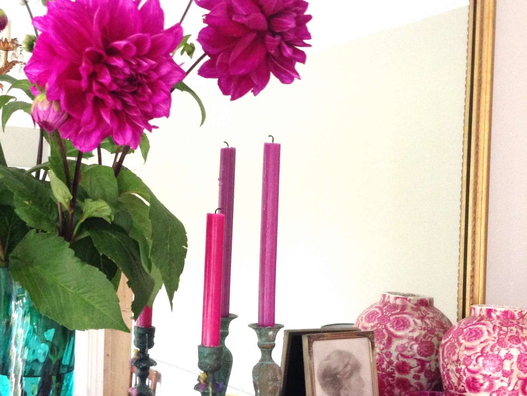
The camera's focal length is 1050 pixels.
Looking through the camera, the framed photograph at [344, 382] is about 1.46 m away.
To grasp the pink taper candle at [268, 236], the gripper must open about 0.02 m.
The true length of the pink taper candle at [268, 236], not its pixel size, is 0.24 m.
